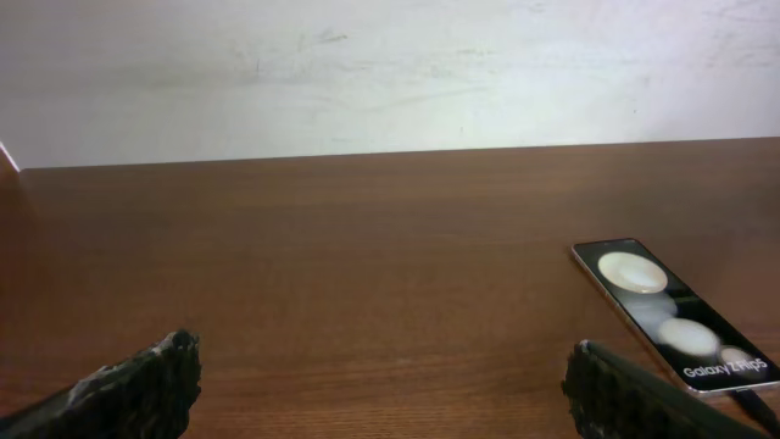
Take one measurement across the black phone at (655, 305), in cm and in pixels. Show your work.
True size ~ 16.6 cm
Edge pixels: (588, 243), (743, 387)
Size in the image = sqrt((743 - 588)**2 + (387 - 243)**2) = 212 px
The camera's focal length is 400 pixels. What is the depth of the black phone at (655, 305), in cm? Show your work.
Depth = focal length * true size / size in the image = 400 * 16.6 / 212 = 31.3 cm
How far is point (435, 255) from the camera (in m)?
0.405
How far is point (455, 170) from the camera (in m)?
0.567
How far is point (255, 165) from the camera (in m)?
0.605
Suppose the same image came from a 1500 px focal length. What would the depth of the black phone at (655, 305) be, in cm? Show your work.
Depth = focal length * true size / size in the image = 1500 * 16.6 / 212 = 117.5 cm
